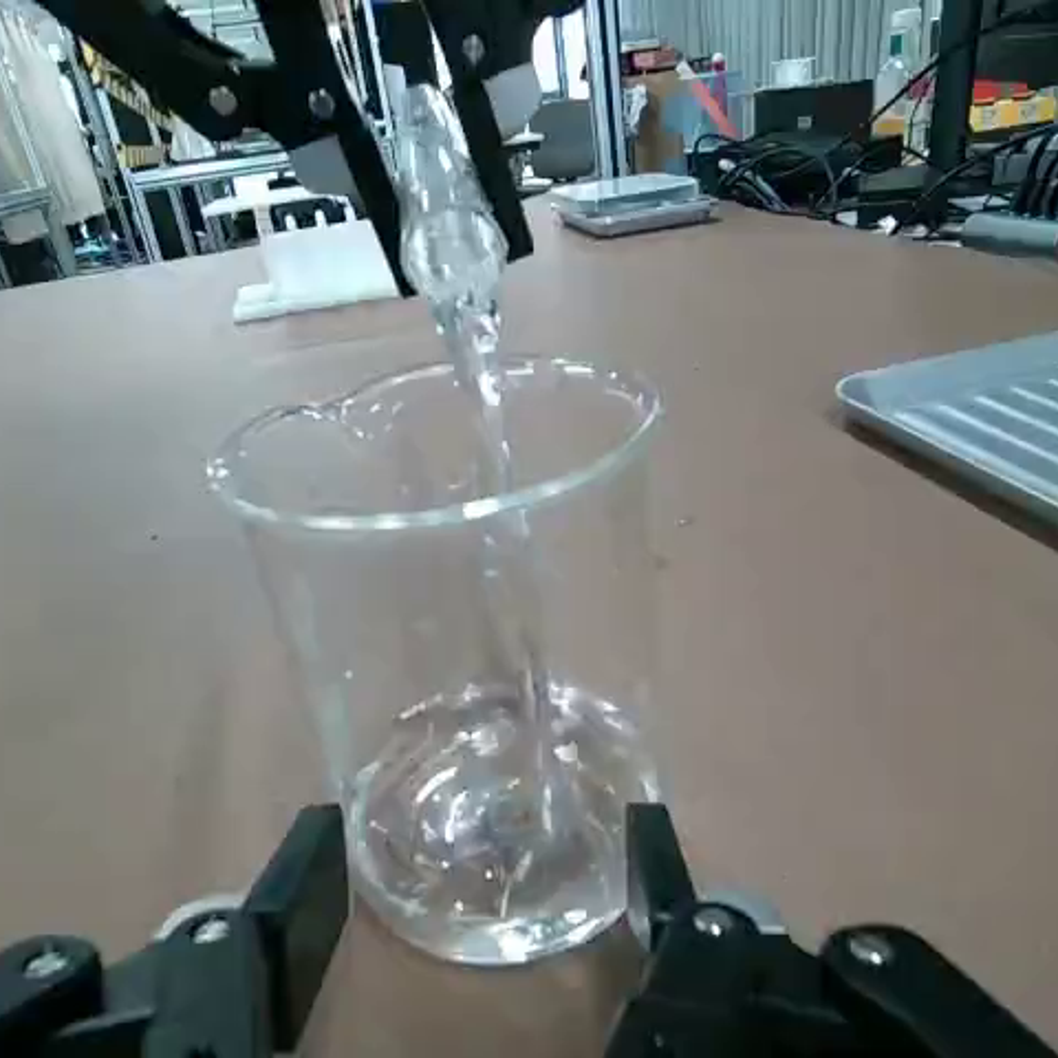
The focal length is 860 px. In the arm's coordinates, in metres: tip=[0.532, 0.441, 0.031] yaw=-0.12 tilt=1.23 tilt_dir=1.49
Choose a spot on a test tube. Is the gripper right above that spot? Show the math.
Test tube: pixel (439, 208)
Spot straight below the gripper: (496, 868)
Gap right in the image ≈ -0.001 m
Gap up in the image ≈ 0.095 m
Image right, in the arm's axes = (cos(yaw), sin(yaw)) = (cos(-0.12), sin(-0.12)) = (0.993, -0.120)
Image up, in the arm's axes = (-sin(yaw), cos(yaw)) = (0.120, 0.993)
Move = gap right * image right + gap up * image up = -0.001 * (0.993, -0.120) + 0.095 * (0.120, 0.993) = (0.010, 0.094) m
Goal = tip + move = (0.532, 0.441) + (0.010, 0.094) = (0.542, 0.535) m
Length of the move = sqrt(0.010^2 + 0.094^2) = 0.095 m
Lined up (within 0.02 m)? 0.095 >= 0.02, so no
